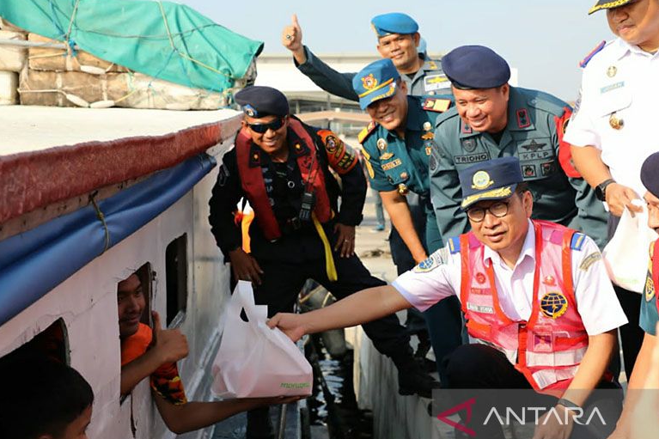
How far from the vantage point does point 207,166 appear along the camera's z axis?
183 inches

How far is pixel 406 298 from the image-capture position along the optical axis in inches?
138

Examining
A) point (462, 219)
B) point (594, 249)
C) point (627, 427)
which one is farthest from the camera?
point (462, 219)

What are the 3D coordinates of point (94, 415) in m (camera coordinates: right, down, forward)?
(-0.72, 0.60, 2.62)

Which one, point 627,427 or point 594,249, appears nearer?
point 627,427

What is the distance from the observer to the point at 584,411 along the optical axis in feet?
10.1

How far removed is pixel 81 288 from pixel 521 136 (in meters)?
2.21

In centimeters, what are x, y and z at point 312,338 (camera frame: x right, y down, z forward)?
(-23, 157, 1128)

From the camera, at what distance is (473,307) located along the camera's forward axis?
338 cm

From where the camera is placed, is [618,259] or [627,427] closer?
[627,427]

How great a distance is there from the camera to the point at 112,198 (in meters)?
2.69

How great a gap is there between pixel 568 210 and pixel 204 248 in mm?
2480

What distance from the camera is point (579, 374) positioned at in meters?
3.05

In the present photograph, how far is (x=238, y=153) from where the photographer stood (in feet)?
14.9

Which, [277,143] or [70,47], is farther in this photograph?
[70,47]

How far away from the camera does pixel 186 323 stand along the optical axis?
4.72 m

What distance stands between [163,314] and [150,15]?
5.63 m

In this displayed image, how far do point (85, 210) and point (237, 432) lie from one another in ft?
9.12

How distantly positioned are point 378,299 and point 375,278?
4.75 ft

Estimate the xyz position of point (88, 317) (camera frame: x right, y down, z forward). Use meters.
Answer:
(-0.73, 0.30, 2.61)

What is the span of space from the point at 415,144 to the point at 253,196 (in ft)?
2.98

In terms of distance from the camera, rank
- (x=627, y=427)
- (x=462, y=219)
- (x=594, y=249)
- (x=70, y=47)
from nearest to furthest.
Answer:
(x=627, y=427) < (x=594, y=249) < (x=462, y=219) < (x=70, y=47)

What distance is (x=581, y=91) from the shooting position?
12.0 feet
